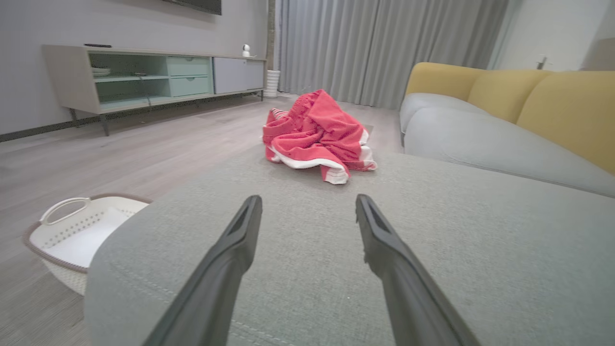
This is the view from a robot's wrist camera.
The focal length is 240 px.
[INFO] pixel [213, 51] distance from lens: 2.533 m
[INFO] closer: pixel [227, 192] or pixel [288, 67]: Pixel [227, 192]
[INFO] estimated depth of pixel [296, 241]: 0.245 m
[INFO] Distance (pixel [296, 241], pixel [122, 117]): 2.240 m
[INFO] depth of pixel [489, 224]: 0.280 m
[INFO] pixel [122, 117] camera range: 1.829 m
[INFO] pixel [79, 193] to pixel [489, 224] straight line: 1.303 m
